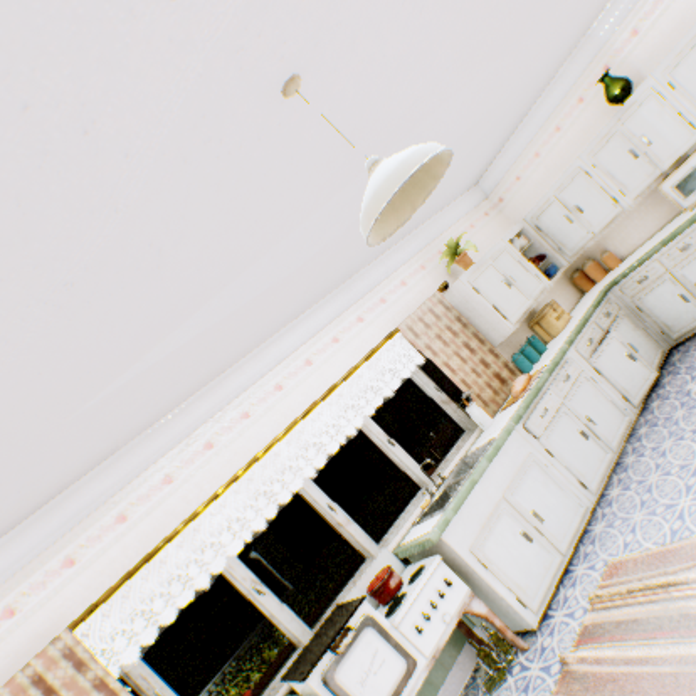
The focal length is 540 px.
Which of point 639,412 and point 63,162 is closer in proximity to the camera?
point 63,162

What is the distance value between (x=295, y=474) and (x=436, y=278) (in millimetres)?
2930

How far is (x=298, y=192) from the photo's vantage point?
307 centimetres

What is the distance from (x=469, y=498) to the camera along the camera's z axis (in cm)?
419

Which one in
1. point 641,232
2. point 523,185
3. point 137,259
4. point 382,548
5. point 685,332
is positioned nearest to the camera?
point 137,259

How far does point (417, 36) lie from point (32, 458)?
9.76 ft

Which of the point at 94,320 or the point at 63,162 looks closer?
the point at 63,162

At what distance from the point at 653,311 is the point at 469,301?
7.25 feet

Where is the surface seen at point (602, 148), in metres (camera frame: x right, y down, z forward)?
(2.79, -2.16, 5.70)

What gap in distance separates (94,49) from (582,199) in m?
5.83

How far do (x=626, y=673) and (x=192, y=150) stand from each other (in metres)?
3.36

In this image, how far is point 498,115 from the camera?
526 centimetres

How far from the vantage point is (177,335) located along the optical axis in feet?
10.8

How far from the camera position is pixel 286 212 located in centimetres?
316

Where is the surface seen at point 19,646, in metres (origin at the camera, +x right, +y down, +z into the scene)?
(-2.00, 1.85, 3.47)

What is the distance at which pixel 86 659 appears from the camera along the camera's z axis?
3436 millimetres

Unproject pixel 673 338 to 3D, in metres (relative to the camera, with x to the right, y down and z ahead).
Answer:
(3.84, -0.10, 5.96)

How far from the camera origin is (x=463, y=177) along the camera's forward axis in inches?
244

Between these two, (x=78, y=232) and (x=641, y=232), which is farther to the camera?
(x=641, y=232)

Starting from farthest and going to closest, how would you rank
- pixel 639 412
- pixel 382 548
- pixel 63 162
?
pixel 639 412 > pixel 382 548 > pixel 63 162

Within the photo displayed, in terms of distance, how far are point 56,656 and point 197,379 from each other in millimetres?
1953

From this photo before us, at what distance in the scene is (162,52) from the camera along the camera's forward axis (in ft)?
5.41

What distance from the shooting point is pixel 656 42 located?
206 inches
